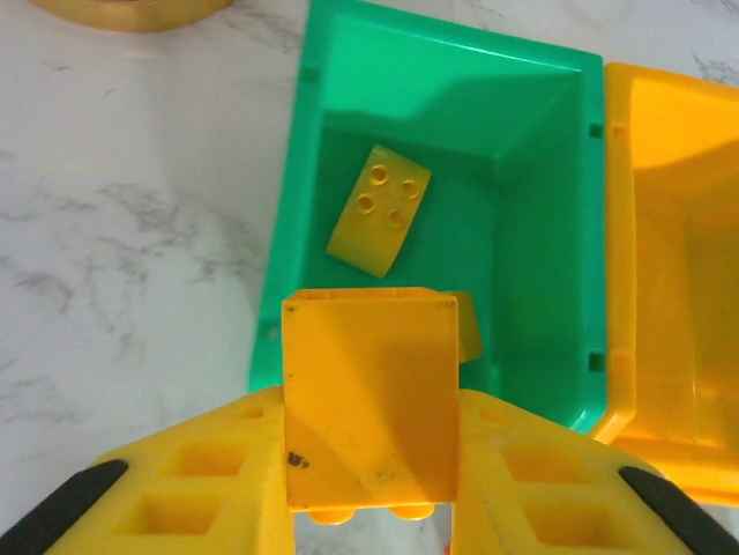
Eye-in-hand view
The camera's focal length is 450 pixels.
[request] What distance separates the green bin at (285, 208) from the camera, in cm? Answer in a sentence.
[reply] From where the picture was taken, the green bin at (285, 208) is about 14.9cm away.
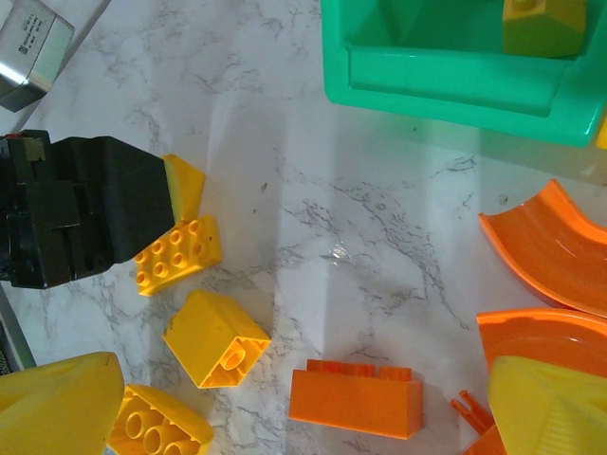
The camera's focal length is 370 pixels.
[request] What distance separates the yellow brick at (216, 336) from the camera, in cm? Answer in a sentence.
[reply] From where the picture was taken, the yellow brick at (216, 336) is about 17.9cm away.
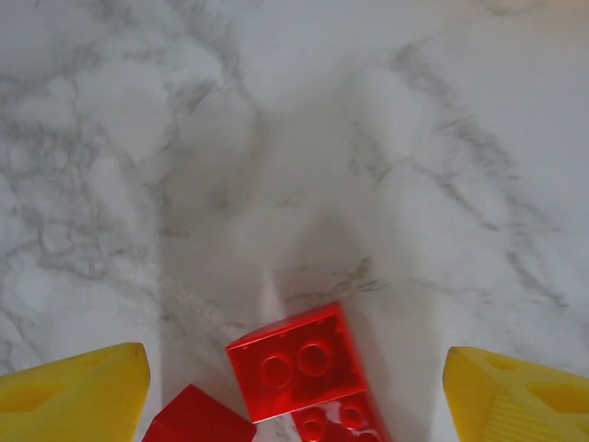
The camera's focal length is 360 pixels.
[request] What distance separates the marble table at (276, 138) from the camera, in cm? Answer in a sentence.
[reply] From where the picture was taken, the marble table at (276, 138) is about 16.4cm away.
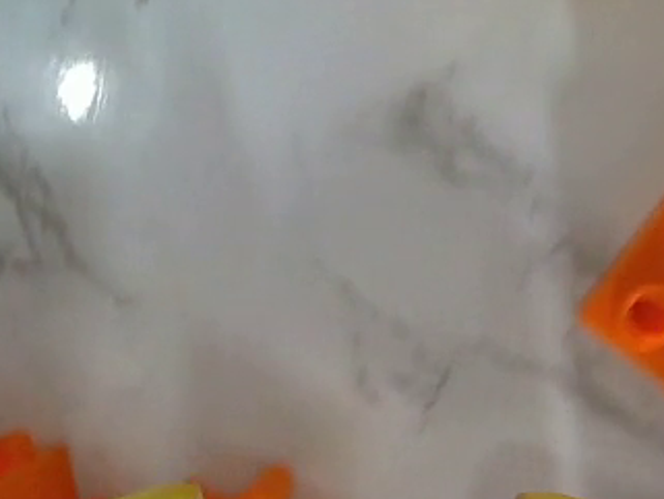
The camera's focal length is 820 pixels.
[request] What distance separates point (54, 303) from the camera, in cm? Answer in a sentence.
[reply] From where the picture was taken, point (54, 303) is about 16.3cm away.
